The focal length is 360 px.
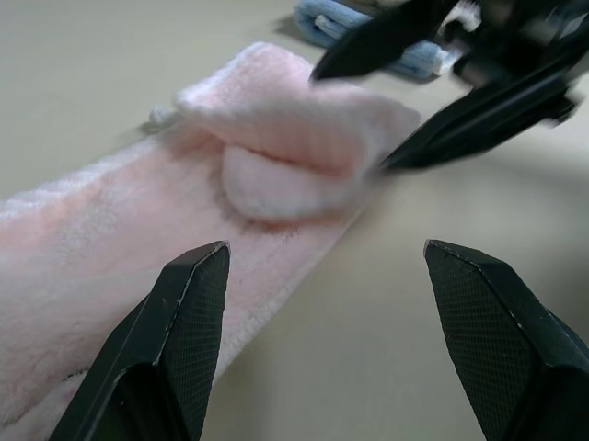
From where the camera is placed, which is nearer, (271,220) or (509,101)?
(509,101)

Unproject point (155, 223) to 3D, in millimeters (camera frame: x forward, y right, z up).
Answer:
(173, -66, -1)

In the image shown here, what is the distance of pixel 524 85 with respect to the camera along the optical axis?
0.428ft

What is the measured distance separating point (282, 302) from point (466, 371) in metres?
0.084

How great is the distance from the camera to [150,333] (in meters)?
0.061

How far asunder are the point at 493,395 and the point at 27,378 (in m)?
0.127

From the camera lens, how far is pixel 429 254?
10.1 centimetres

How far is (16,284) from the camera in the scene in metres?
0.136

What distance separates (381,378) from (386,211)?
9.3cm

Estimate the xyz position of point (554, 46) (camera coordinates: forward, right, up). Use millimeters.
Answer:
(134, 97, 66)

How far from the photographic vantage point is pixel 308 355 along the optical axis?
13.9 centimetres

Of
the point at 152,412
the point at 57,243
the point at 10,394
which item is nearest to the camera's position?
the point at 152,412

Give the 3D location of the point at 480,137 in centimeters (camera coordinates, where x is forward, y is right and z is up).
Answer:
(13.4, 6.9, 3.2)

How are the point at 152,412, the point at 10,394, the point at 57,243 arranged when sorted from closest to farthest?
the point at 152,412
the point at 10,394
the point at 57,243

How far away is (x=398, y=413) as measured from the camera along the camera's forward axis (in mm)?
127

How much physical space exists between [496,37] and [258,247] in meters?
0.140

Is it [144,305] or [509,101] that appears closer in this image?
[144,305]

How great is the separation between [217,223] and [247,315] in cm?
5.3

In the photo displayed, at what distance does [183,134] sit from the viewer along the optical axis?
8.39 inches

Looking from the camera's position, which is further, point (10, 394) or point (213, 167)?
point (213, 167)

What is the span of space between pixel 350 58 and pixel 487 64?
2.47 inches

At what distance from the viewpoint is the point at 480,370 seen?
74mm

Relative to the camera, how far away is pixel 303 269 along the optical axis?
0.539 ft
